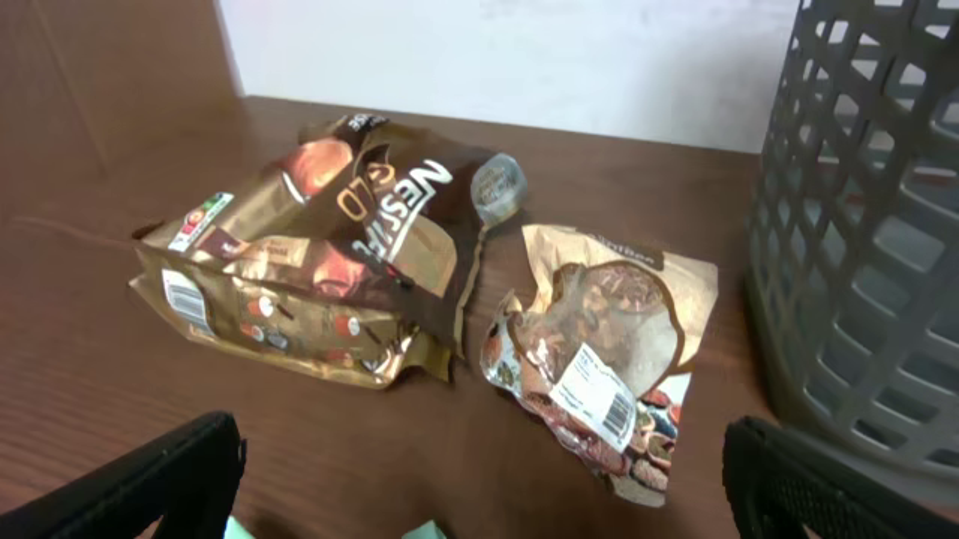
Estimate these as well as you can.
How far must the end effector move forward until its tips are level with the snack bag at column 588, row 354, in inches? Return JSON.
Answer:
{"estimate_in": 6.2}
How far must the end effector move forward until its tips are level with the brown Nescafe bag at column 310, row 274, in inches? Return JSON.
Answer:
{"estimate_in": 6.7}
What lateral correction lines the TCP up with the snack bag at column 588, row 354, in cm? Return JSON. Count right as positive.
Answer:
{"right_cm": 6.1}
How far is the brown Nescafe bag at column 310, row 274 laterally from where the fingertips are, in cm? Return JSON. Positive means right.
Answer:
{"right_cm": -9.5}
